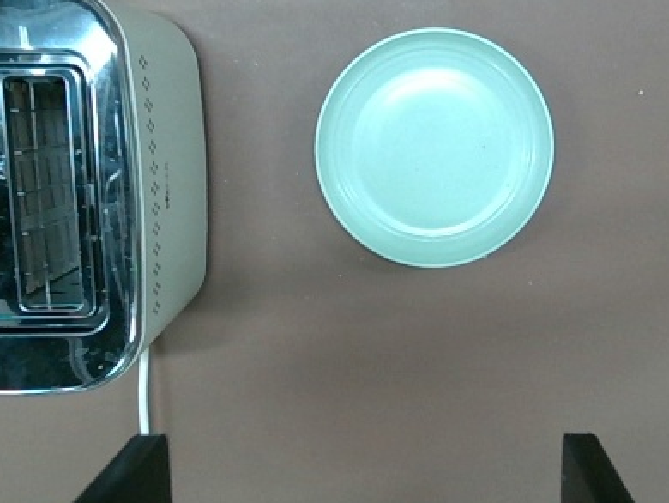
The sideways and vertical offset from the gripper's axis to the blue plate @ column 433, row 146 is 3 cm to the right and 7 cm up.
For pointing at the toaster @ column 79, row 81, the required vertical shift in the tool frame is up.
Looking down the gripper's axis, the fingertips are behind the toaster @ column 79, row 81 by 23 cm.
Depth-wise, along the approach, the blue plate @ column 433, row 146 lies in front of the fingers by 41 cm.
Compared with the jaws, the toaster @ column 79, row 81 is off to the left.
